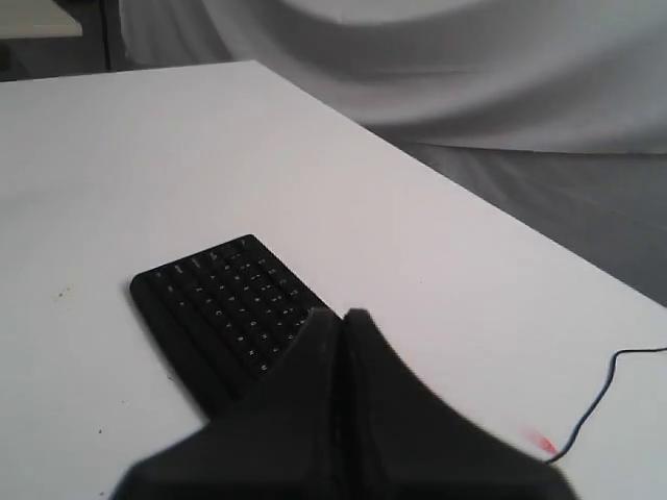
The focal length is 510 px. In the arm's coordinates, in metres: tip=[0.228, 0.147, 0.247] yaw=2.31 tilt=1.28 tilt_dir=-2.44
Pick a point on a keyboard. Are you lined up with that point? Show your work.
Keyboard: pixel (223, 309)
Going straight down, the gripper lands: below the image
Offset right in the image ≈ -0.067 m
Offset up in the image ≈ 0.257 m
Image right, in the arm's axes = (cos(yaw), sin(yaw)) = (cos(2.31), sin(2.31)) = (-0.674, 0.739)
Image up, in the arm's axes = (-sin(yaw), cos(yaw)) = (-0.739, -0.674)
Move = offset right * image right + offset up * image up = -0.067 * (-0.674, 0.739) + 0.257 * (-0.739, -0.674) = (-0.145, -0.223) m
Goal = tip + move = (0.228, 0.147) + (-0.145, -0.223) = (0.083, -0.076) m
Length of the move = sqrt((-0.145)^2 + (-0.223)^2) = 0.266 m
Lined up (within 0.02 m)? 0.266 >= 0.02, so no
